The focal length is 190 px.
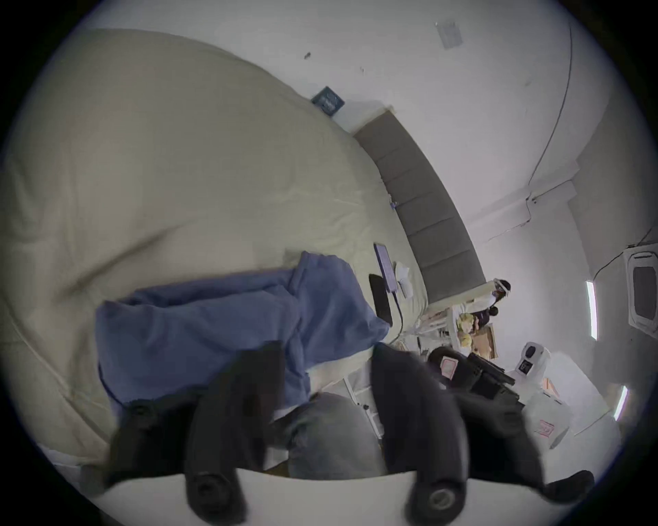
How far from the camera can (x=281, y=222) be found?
0.32m

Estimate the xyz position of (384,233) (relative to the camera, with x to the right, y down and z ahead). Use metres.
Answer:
(0.202, -0.114, 0.696)

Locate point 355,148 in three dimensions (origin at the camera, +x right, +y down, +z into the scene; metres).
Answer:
(0.136, -0.605, 0.901)

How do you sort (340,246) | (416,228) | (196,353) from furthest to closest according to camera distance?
(416,228), (340,246), (196,353)

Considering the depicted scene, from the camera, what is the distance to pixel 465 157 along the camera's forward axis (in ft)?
5.02

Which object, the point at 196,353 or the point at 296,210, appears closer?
the point at 196,353

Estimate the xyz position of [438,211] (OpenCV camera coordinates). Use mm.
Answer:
(495, -239, 776)

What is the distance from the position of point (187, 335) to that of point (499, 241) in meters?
4.38

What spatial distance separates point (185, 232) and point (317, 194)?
0.32 m

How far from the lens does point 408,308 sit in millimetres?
649

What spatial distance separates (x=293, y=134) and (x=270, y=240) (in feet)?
1.25

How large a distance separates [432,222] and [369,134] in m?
0.68

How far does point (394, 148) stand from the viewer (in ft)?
2.98

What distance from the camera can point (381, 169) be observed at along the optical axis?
0.95 meters

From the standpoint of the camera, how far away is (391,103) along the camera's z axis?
0.94 meters

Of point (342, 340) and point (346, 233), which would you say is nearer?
point (342, 340)

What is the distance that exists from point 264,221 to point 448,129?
1.79m

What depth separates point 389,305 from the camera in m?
0.53

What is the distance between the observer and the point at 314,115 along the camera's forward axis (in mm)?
689

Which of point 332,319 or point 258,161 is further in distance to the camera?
point 258,161

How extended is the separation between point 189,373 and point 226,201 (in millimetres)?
223

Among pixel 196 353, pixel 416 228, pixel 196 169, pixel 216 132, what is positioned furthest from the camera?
pixel 416 228

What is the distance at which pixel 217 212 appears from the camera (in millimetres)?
228
